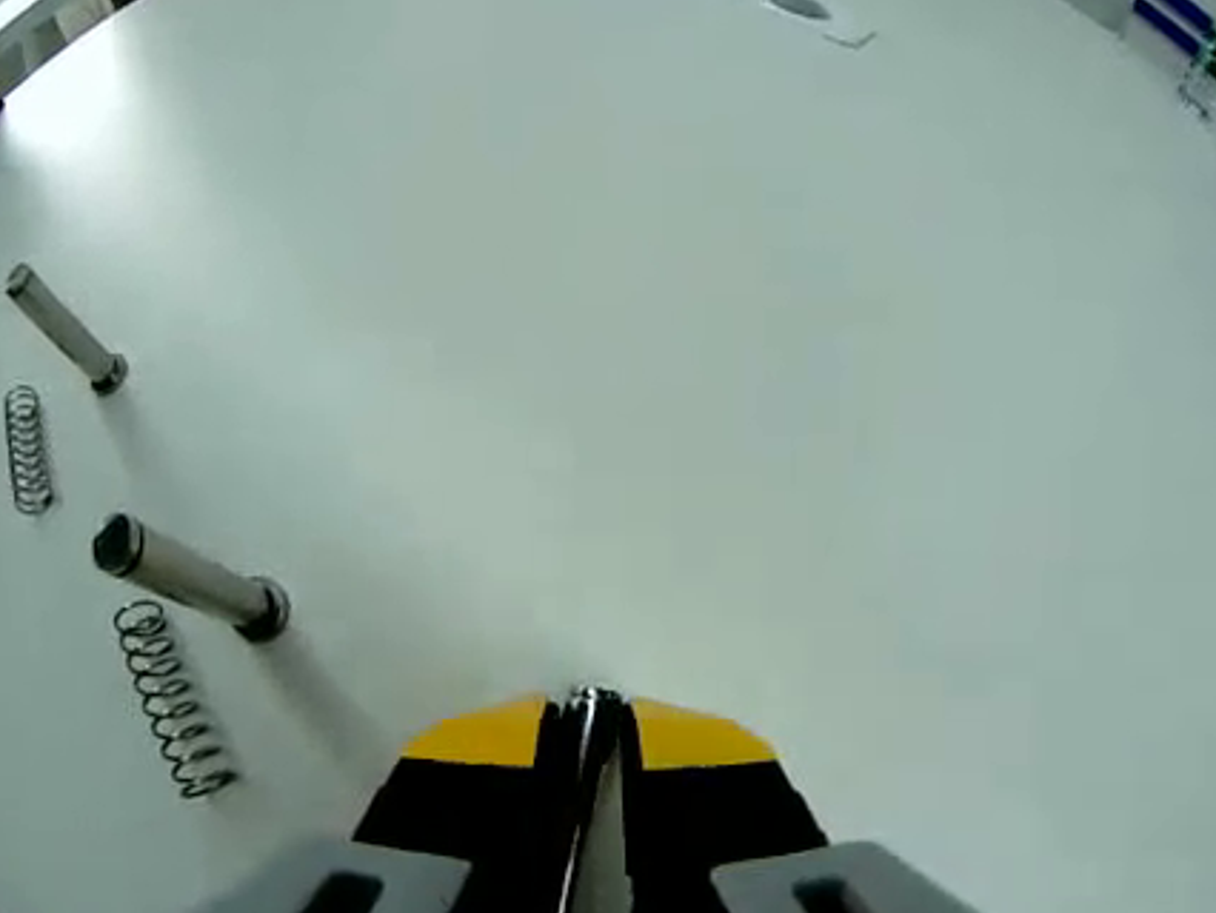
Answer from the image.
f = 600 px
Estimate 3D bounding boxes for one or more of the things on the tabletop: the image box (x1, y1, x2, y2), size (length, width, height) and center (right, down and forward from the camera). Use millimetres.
- metal cylindrical rod: [91, 514, 288, 642], [13, 12, 58], [-83, 29, 103] mm

